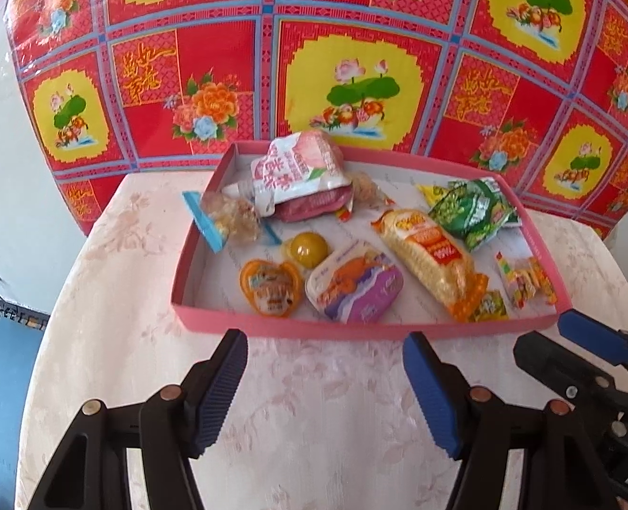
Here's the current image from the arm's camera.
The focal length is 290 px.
| pixel (403,487) depth estimate (cm) | 11.2 |
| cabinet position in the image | cabinet not found |
| pink tray position in the image | (222,315) |
| shallower of pixel (180,179) and the purple-lidded jelly cup | purple-lidded jelly cup |
| pixel of the pale floral tablecloth | (326,434) |
